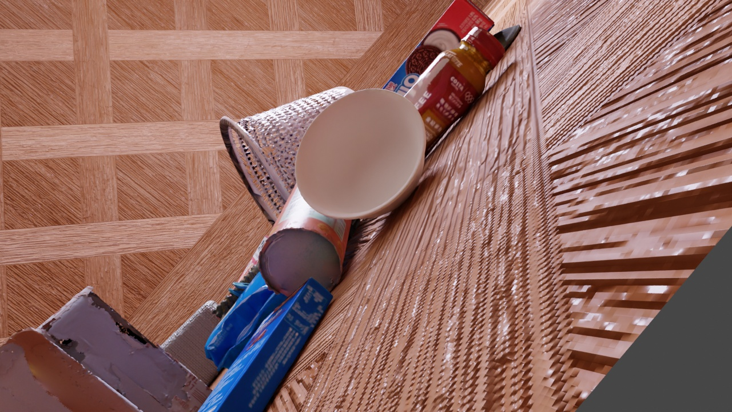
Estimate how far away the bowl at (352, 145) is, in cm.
45.5
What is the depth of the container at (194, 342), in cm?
76.3
